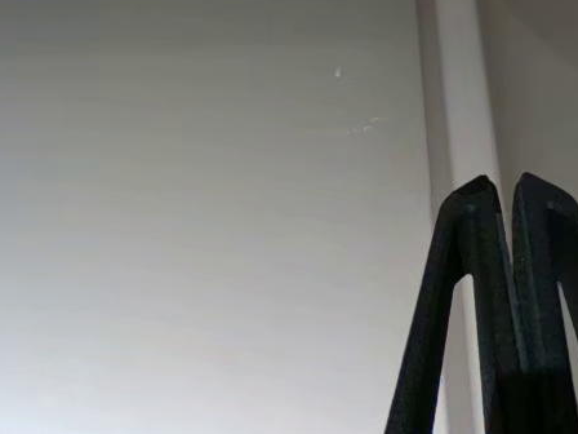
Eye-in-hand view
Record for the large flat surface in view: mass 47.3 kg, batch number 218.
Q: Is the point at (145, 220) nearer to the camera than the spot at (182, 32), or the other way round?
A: the point at (145, 220)
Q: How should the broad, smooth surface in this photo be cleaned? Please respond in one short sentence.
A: Wipe it gently with a soft, non-abrasive cloth to avoid scratching it.
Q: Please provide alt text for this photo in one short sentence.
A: Dark gripper fingers appear beside a plain, pale surface with a few faint marks.
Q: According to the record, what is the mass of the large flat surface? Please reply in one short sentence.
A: The recorded mass of the large flat surface is 47.3 kg.
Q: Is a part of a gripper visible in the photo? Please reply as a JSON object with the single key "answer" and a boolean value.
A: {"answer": true}
